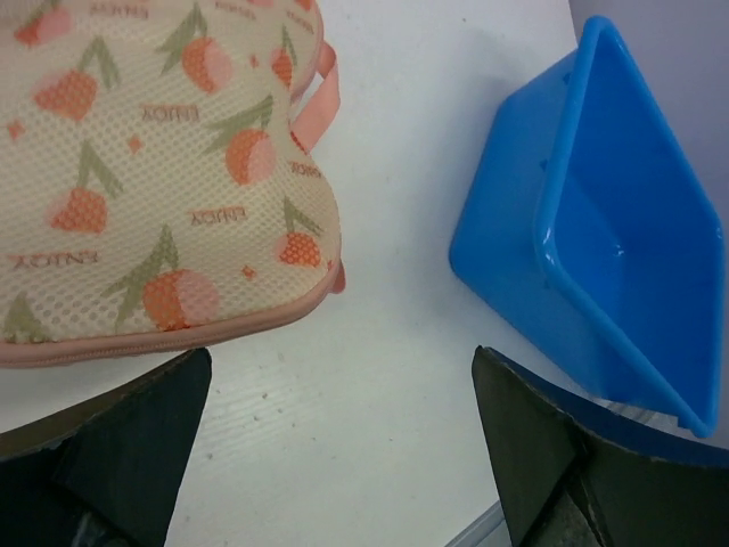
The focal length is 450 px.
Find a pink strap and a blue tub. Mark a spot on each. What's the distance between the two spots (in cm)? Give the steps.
Pink strap: pixel (314, 119), depth ~ 29.6 cm
Blue tub: pixel (588, 236), depth ~ 62.4 cm
Gap across the image ~ 34.7 cm
Depth gap = 62.4 - 29.6 = 32.8 cm
Total distance = sqrt(gap across the image**2 + depth gap**2) = sqrt(34.7**2 + 32.8**2) = 47.7 cm
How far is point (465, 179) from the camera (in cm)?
46.9
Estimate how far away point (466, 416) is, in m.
0.43
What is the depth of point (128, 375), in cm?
25.4
